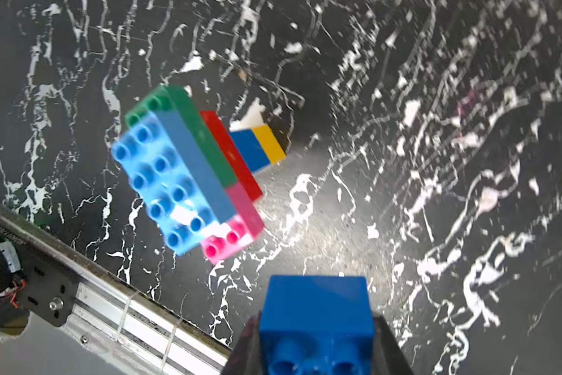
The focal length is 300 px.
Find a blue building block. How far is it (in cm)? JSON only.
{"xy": [159, 154], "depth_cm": 15.0}
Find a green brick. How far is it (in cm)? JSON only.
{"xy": [168, 98], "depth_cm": 16.5}
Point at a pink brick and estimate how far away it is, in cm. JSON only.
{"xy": [222, 246], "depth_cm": 16.8}
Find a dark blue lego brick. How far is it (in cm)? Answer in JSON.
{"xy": [245, 141], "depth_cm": 23.4}
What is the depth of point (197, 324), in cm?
32.5
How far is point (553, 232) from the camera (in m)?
0.243
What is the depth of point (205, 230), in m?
0.151
